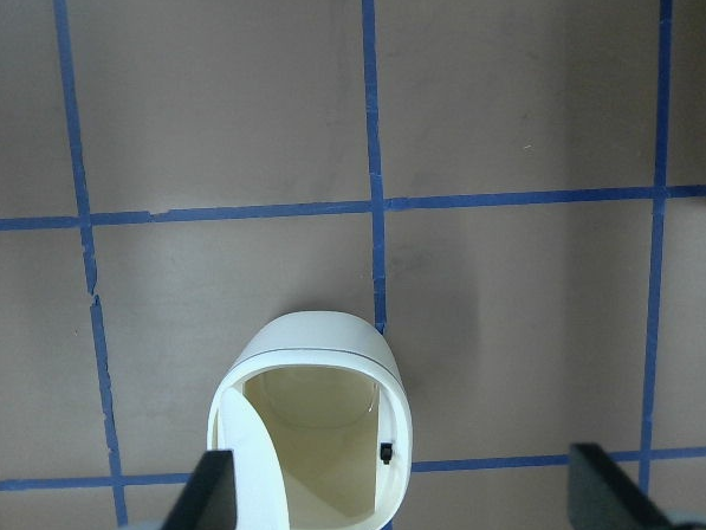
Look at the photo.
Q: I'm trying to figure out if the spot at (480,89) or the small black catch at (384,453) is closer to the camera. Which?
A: The small black catch at (384,453) is nearer the lens.
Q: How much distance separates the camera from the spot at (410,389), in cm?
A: Around 48.5 cm.
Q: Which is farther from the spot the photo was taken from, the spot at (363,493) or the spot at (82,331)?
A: The spot at (82,331) lies farther out.
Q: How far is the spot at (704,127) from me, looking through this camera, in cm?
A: Somewhere near 43.9 cm.
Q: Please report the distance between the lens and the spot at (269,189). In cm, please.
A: Estimated at 45.1 cm.
